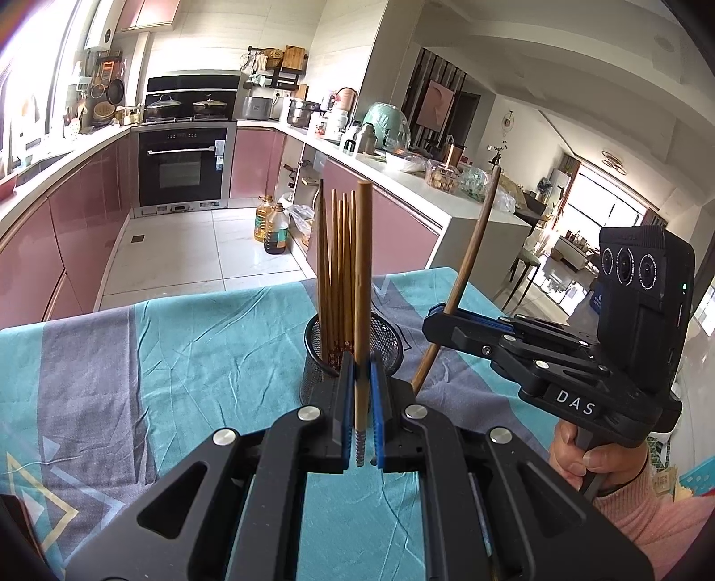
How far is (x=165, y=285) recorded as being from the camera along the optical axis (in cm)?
123.2

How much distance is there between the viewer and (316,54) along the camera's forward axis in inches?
69.18

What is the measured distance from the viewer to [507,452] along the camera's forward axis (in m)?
0.05

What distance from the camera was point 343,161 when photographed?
1063mm

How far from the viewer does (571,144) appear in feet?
13.56

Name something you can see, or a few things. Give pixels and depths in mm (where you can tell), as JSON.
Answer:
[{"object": "upright light brown chopstick", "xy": [363, 277], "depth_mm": 109}, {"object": "black mesh cup", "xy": [384, 344]}, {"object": "pink sleeve", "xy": [646, 514]}]

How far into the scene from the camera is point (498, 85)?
10.001 ft

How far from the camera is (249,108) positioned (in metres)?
1.72

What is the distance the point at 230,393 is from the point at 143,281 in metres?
1.44

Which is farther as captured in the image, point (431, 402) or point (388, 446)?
point (431, 402)

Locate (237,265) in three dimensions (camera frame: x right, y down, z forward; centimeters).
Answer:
(-73.3, -14.0, 154.6)

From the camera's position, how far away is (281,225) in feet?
5.44

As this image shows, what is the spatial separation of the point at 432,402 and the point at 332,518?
17.8 centimetres

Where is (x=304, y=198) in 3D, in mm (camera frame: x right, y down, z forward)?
(-338, -557, 1609)

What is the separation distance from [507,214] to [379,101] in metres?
1.15

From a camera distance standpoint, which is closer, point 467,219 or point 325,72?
point 467,219

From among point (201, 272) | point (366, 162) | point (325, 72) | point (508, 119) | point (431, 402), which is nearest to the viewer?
point (431, 402)

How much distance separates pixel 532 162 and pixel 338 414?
6.32 meters
